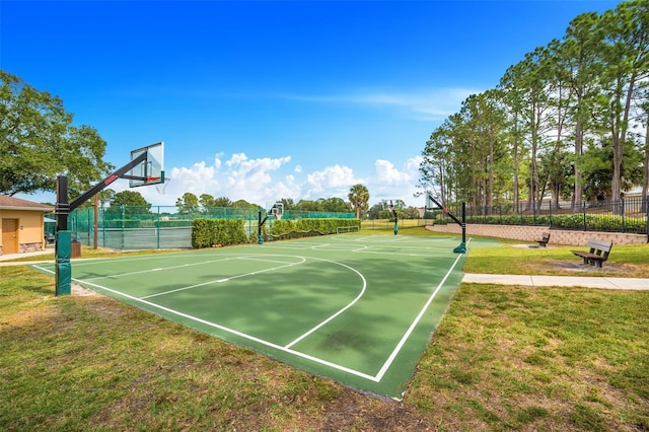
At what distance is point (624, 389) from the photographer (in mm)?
3316

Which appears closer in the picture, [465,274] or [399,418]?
[399,418]

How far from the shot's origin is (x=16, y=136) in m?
25.0

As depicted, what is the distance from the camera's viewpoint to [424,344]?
4.60 meters

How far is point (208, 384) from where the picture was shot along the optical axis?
3.54 metres

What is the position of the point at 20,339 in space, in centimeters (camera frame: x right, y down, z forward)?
(-500, 203, 488)

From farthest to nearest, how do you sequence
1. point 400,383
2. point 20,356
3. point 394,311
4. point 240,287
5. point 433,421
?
point 240,287 → point 394,311 → point 20,356 → point 400,383 → point 433,421

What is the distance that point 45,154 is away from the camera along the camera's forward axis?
2483cm

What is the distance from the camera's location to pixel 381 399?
10.7 feet

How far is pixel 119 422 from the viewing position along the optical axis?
2.90m

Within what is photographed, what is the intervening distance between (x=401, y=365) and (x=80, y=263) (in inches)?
583

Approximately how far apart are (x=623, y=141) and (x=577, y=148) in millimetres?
2802

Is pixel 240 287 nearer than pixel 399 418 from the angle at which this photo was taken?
No

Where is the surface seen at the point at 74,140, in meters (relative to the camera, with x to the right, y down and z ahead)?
(-24.15, -7.30, 28.66)

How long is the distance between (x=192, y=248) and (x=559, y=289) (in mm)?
18818

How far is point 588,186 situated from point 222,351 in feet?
164

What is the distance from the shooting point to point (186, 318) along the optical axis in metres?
5.84

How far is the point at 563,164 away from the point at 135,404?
50621mm

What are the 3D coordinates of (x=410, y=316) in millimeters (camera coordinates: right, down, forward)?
(1681, 1979, 5816)

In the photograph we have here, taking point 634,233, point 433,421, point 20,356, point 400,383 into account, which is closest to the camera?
point 433,421

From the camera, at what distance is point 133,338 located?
4910mm

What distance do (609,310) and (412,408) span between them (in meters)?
5.19

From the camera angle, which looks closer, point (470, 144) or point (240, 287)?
point (240, 287)
